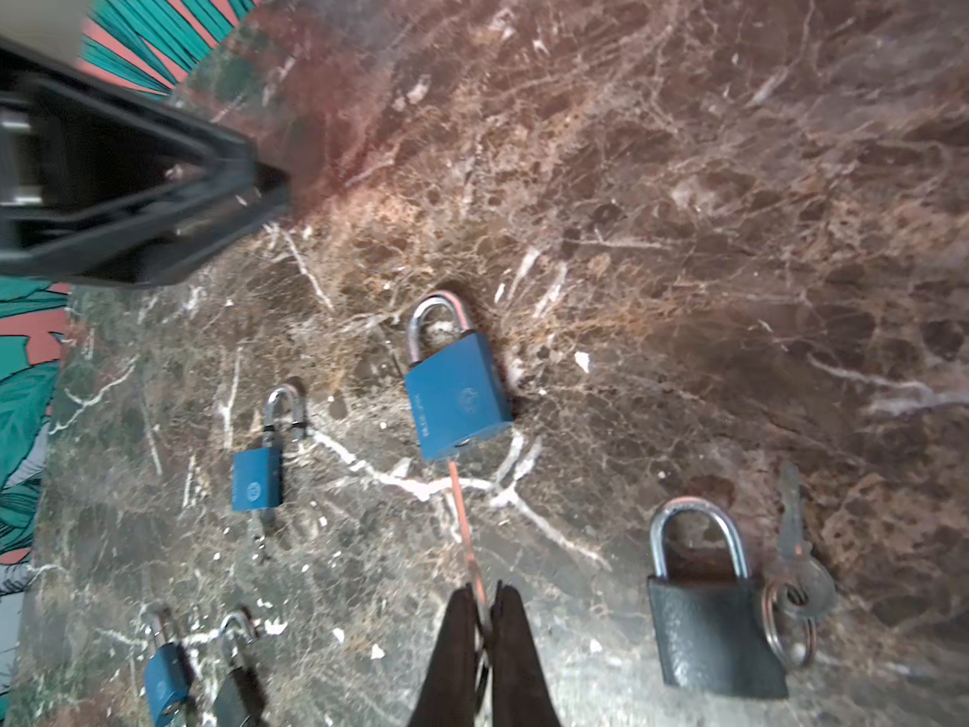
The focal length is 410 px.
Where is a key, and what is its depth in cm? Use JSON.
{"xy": [796, 564], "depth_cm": 11.7}
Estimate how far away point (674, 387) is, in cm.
14.1
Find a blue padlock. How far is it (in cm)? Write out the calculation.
Location: (461, 410)
Edges: (433, 292), (468, 441)
Apparent size = √((468 − 433)² + (441 − 292)²) = 153 px
True size ≈ 6.9 cm
Distance from the camera = focal length × true size / apparent size = 410 × 6.9 / 153 = 18.5 cm
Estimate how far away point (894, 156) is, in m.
0.117
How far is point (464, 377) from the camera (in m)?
0.170
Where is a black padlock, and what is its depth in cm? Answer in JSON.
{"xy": [716, 655], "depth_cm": 11.7}
